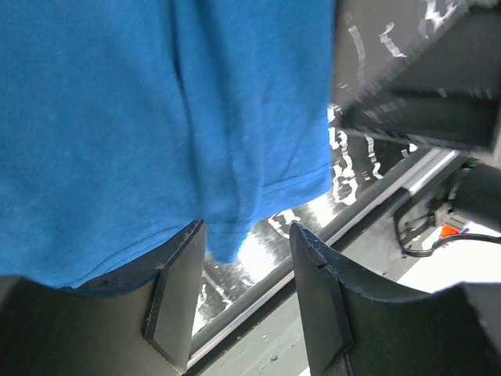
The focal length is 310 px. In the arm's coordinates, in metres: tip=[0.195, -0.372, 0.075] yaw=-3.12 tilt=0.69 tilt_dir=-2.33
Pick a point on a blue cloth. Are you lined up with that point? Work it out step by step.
Blue cloth: at (153, 117)
Where the gripper would land if lowered straight down: (216, 202)
Gap right in the image ≈ -0.028 m
Gap up in the image ≈ 0.050 m
Image right, in the arm's axes = (cos(yaw), sin(yaw)) = (cos(-3.12), sin(-3.12)) = (-1.000, -0.022)
Image up, in the arm's axes = (-sin(yaw), cos(yaw)) = (0.022, -1.000)
Move = gap right × image right + gap up × image up = -0.028 × (-1.000, -0.022) + 0.050 × (0.022, -1.000) = (0.029, -0.049) m
Target = tip + move = (0.195, -0.372) + (0.029, -0.049) = (0.224, -0.421) m
Length of the move = √(0.029² + (-0.049)²) = 0.057 m
Lined up (within 0.02 m)? 0.057 ≥ 0.02, so no
